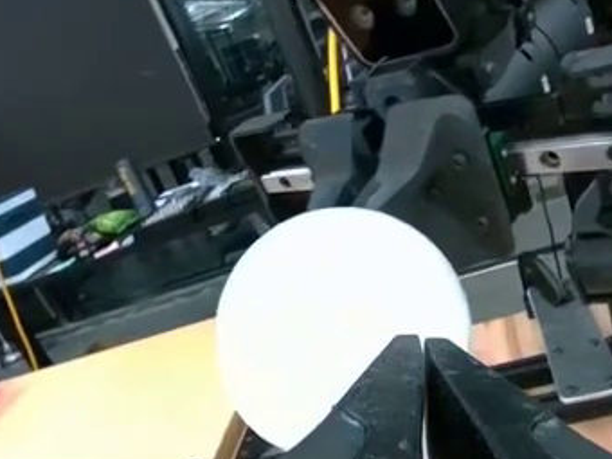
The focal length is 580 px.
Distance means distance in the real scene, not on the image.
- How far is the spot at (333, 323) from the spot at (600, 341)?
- 43.1cm
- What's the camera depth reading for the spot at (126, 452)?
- 66.6cm
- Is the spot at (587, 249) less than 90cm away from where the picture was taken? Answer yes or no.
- Yes
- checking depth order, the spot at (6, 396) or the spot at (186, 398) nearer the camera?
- The spot at (186, 398)
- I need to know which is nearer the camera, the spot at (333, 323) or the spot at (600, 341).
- The spot at (333, 323)
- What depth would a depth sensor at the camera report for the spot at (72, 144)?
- 333.6cm
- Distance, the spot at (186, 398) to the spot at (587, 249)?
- 51.8cm
